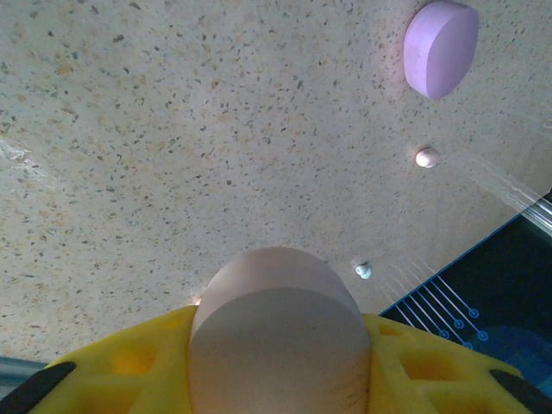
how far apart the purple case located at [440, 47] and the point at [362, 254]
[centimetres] 26.2 cm.
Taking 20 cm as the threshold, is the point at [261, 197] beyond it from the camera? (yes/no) Yes.
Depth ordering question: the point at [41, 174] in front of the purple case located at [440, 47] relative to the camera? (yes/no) Yes.
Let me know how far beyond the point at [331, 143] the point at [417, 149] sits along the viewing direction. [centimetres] 6.6 cm.
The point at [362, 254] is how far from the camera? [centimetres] 40.7 cm.
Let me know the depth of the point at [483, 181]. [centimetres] 44.7 cm.
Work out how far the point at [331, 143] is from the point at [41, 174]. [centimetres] 17.4 cm.
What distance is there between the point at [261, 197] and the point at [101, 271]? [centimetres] 11.6 cm.
